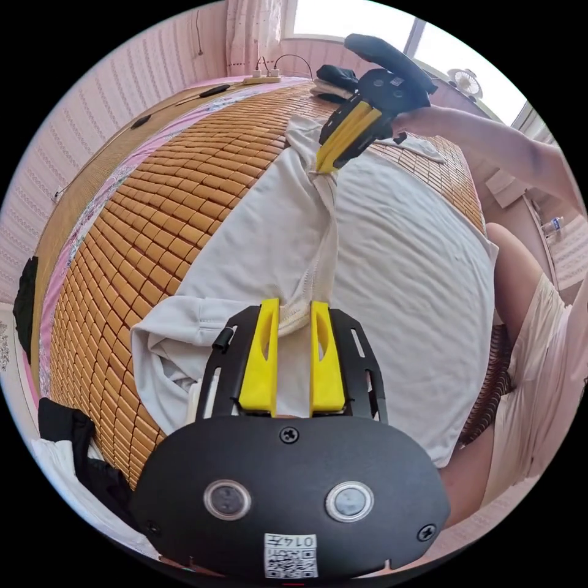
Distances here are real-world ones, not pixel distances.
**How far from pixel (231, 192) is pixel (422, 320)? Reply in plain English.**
Somewhere around 319 mm.

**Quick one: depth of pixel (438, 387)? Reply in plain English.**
That's 168 mm.

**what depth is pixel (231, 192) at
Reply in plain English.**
215 mm, roughly.

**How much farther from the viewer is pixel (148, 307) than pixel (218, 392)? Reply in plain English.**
Roughly 110 mm.

